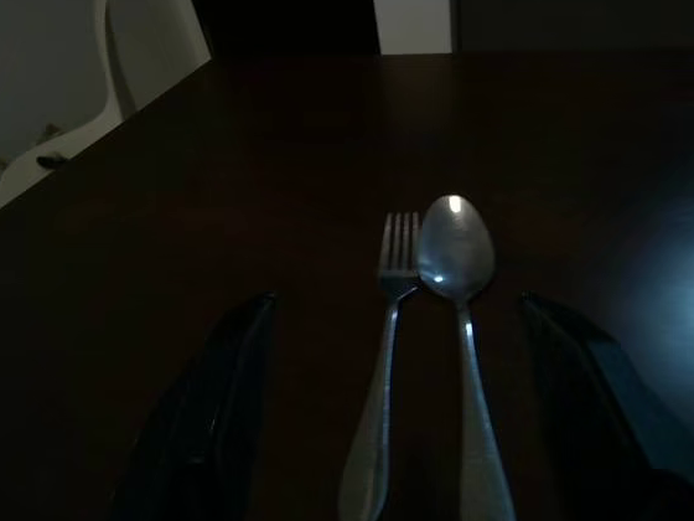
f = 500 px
Less than 40 cm between the lens and the fork located at x=382, y=362?
Yes
Depth to point x=558, y=271, please. Report lengths in centimetres. A rough figure will do.
Approx. 25 cm
How far apart are the fork located at x=382, y=362 and point x=552, y=381 in real space, point to point (centimetres)? A rough figure will do.
Approx. 13 cm
Point x=552, y=381 or point x=423, y=463: which one is nearer the camera?
Point x=552, y=381
What's the distance from my viewpoint to point x=398, y=398 (centimetres)? A rough figure will do.
Approx. 21 cm
Which one is more in the foreground, point x=217, y=347 or point x=133, y=345?
Point x=217, y=347
In this photo, does point x=144, y=457 lie less than 5 cm from the point the shot was taken from?
No
